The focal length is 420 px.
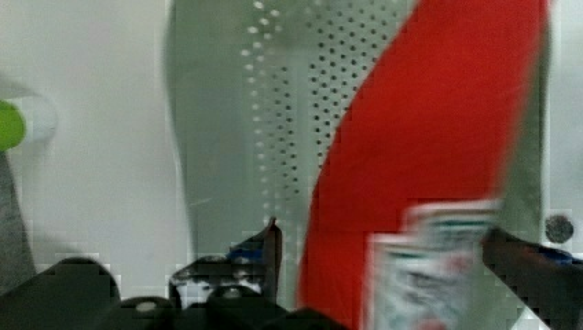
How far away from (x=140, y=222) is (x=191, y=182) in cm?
5.1

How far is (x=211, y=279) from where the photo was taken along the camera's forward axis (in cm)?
11.3

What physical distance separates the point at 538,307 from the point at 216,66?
240 mm

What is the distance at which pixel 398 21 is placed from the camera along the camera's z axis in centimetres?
29.7

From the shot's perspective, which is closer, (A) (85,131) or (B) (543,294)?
(B) (543,294)

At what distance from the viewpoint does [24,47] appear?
0.959ft

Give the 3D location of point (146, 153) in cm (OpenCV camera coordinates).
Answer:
(-11.1, -0.5, 31.2)

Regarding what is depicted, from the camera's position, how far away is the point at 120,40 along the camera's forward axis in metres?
0.296

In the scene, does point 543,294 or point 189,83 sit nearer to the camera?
point 543,294

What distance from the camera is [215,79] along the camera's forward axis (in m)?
0.298

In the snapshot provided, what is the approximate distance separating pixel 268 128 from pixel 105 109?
119 mm

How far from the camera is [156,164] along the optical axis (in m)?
0.313

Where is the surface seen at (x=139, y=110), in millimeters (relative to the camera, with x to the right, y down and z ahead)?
(-114, -36, 305)

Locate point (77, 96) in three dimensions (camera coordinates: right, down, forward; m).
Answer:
(-0.156, -0.045, 0.302)

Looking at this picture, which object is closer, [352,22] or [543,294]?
[543,294]

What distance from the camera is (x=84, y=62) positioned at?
29.7cm

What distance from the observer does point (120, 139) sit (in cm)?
31.0

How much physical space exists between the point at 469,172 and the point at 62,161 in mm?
272

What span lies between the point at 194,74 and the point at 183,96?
0.057 feet

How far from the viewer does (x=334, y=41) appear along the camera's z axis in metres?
0.299

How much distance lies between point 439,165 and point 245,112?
147mm
